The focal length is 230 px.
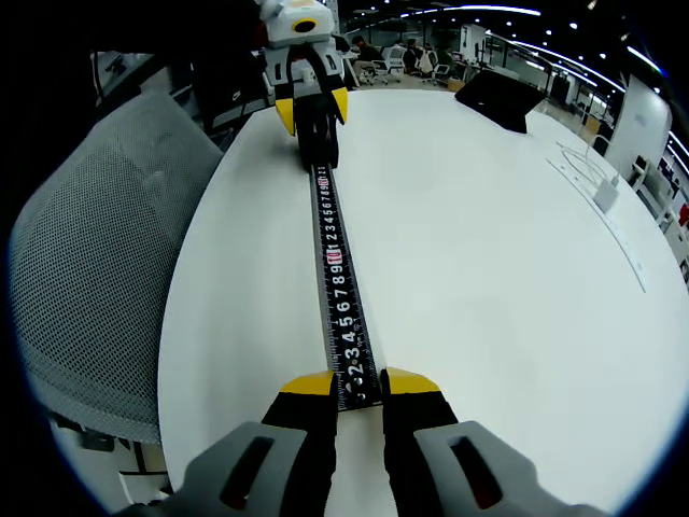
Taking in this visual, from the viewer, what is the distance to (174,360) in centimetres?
13.1

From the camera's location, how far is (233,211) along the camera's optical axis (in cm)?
22.5

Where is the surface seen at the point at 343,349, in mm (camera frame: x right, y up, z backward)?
(-5, -50, -128)

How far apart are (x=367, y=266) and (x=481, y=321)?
0.306 feet

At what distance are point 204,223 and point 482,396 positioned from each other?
30.5 cm

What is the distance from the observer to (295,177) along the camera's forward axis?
25.0 cm

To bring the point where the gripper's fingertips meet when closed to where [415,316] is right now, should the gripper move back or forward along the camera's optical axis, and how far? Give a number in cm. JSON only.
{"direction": "forward", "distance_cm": 2.0}

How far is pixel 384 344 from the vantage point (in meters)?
0.137

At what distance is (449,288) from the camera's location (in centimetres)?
15.5

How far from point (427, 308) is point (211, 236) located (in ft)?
0.710

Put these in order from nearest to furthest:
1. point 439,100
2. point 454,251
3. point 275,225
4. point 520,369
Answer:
1. point 520,369
2. point 454,251
3. point 275,225
4. point 439,100

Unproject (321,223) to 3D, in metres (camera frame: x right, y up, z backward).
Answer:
(-0.027, 0.035, -0.188)

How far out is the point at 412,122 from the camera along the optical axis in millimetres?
339

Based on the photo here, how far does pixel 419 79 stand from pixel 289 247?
5.403 meters

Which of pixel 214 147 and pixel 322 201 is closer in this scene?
pixel 322 201

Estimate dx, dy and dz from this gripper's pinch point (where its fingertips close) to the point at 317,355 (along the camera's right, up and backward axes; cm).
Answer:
(-2.7, 0.4, -0.9)

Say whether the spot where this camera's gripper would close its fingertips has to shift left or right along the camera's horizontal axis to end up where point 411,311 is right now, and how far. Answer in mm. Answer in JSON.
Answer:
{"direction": "right", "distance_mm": 35}

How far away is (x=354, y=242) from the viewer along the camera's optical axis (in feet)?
0.606

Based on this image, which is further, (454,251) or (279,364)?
(454,251)

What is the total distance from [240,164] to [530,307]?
0.394m

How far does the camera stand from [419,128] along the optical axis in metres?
0.319

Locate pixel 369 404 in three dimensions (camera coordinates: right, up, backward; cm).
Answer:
(0.9, -7.5, -10.6)

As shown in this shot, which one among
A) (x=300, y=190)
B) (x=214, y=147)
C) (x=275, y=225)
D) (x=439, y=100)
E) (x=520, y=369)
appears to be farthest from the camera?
(x=439, y=100)

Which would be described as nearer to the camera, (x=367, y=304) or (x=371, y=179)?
(x=367, y=304)

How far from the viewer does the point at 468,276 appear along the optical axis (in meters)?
0.159

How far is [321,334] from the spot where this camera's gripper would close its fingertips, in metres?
0.035

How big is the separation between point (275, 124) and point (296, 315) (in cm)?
41.8
